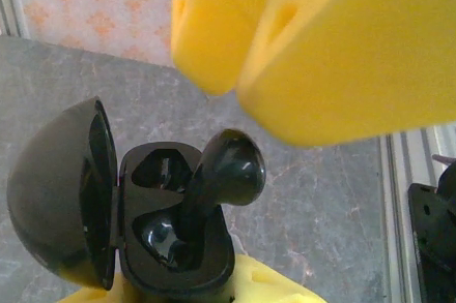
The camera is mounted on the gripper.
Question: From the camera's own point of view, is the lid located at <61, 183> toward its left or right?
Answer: Left.

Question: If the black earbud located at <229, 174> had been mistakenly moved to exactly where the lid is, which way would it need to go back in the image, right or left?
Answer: Right.

